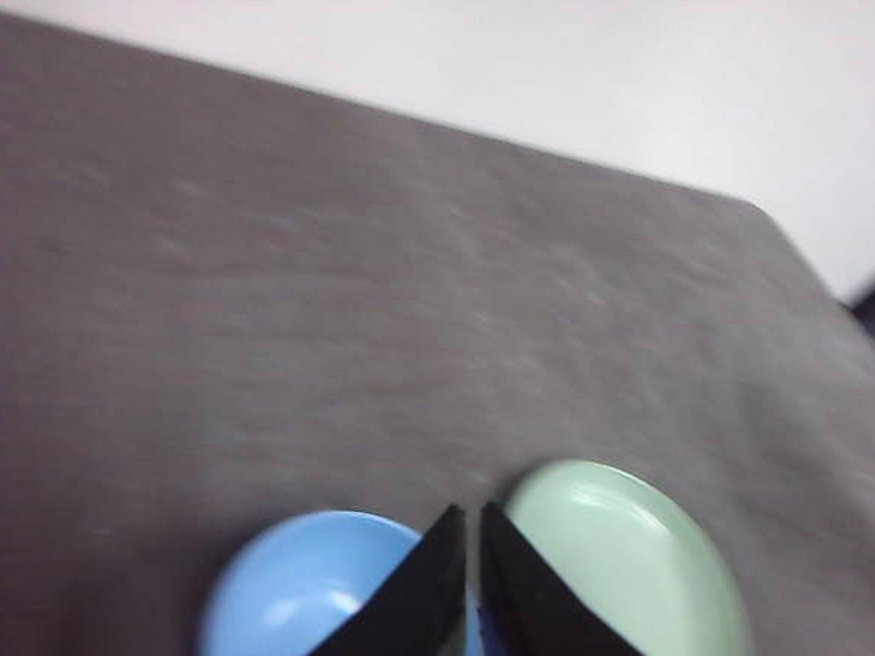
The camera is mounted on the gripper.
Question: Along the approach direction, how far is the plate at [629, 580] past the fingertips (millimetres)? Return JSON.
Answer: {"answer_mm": 310}

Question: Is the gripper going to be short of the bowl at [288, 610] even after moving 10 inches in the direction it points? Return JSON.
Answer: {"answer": false}

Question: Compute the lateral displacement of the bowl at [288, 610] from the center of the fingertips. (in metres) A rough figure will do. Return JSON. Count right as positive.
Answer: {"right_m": -0.10}

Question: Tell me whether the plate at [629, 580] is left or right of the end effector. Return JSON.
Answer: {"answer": "right"}

